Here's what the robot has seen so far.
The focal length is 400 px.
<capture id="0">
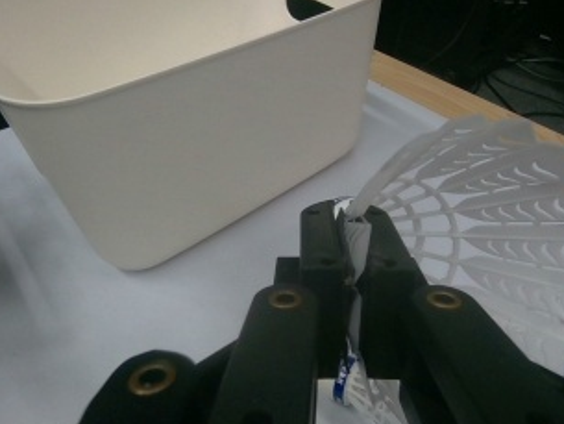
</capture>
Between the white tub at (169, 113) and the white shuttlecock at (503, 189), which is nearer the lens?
the white shuttlecock
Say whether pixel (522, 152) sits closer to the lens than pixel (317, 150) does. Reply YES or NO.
YES
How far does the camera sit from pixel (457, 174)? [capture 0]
14 centimeters
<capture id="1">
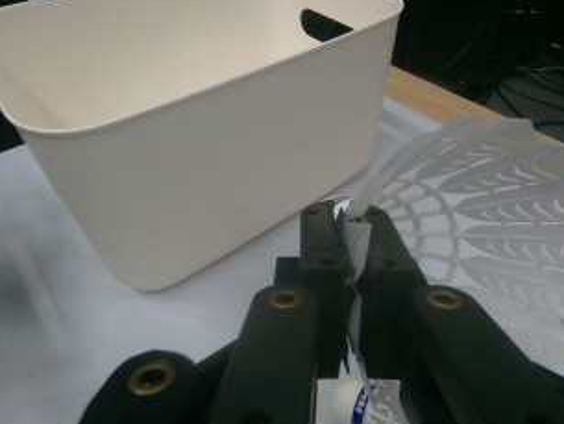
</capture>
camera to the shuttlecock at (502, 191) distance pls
13 centimeters
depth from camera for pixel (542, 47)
177 centimeters
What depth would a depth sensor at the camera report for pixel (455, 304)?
7 centimeters
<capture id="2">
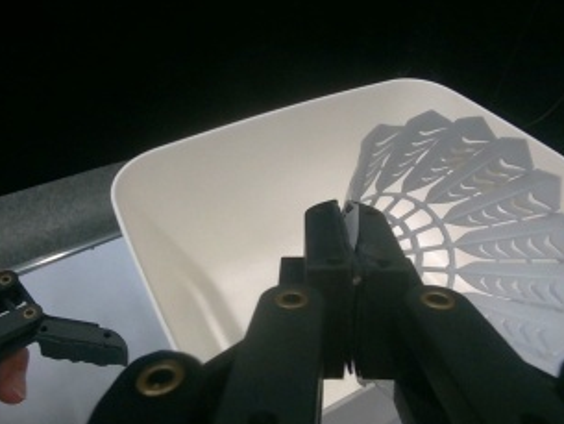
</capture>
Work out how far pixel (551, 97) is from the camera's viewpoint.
122 centimeters
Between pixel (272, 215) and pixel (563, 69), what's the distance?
124 centimeters
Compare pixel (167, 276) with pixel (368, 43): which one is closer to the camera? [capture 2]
pixel (167, 276)
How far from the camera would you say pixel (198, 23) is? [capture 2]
111 centimeters
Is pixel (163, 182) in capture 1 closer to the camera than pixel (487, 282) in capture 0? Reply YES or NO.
NO
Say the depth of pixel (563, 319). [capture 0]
14 centimeters
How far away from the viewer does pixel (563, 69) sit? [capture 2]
115 centimeters
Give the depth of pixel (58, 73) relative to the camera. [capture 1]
32 centimeters
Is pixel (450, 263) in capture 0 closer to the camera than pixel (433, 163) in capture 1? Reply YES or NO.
NO
